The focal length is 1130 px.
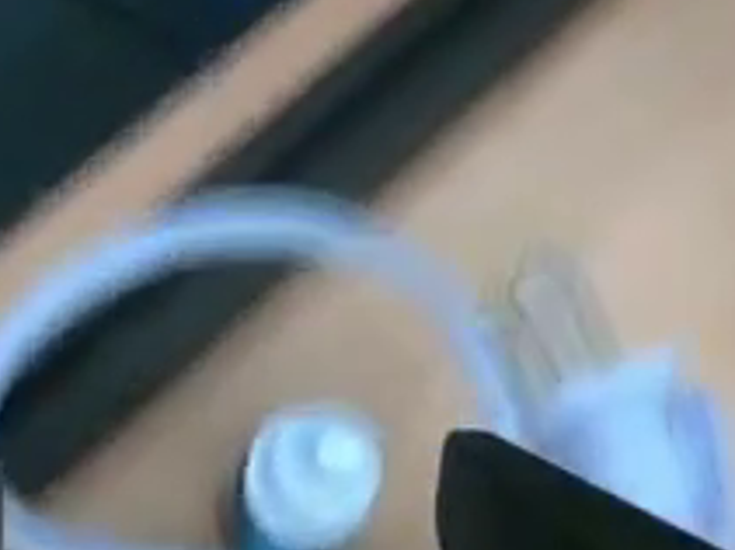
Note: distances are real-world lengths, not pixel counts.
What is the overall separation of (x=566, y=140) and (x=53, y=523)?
0.114 metres

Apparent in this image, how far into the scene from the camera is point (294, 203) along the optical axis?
18.6 centimetres

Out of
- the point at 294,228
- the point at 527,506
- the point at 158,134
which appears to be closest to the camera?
the point at 527,506

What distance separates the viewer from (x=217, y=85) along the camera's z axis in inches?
7.98

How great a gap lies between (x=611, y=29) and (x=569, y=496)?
15.0 centimetres

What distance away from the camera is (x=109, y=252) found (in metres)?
0.166

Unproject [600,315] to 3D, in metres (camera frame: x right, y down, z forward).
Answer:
(0.038, 0.007, 0.206)

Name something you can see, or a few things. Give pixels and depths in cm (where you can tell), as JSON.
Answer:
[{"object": "thin white cable", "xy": [141, 248]}, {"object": "small white-topped bottle", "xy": [304, 485], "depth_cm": 15.4}]

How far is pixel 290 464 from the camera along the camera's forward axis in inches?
6.02

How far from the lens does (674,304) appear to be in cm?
20.9

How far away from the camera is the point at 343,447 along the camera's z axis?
6.00 inches

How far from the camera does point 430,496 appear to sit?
0.610 feet

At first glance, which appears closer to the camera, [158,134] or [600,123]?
[158,134]

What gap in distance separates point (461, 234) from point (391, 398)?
33 mm

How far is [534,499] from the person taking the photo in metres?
0.094

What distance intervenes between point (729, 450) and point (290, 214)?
0.273 ft

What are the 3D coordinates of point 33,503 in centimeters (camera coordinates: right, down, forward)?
(-5.2, 3.6, 17.0)
